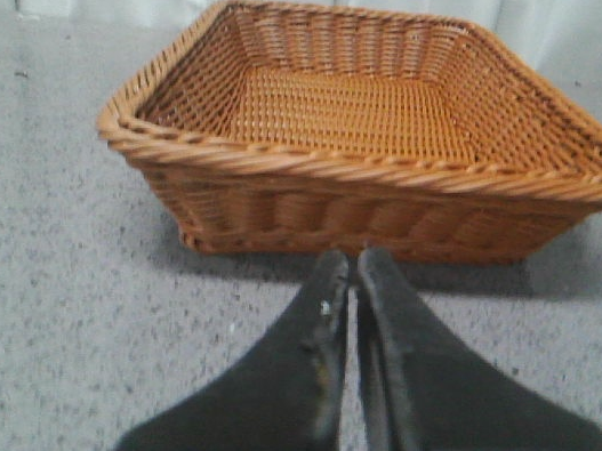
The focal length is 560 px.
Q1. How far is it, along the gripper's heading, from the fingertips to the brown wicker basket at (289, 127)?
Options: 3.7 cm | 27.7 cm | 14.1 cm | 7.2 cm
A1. 27.7 cm

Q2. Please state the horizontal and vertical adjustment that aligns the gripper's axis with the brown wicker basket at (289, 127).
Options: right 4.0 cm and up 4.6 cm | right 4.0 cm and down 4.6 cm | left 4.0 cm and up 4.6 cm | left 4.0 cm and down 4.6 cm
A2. left 4.0 cm and down 4.6 cm

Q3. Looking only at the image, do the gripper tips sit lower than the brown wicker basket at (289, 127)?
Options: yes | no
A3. yes

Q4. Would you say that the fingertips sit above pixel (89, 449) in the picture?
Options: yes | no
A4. yes

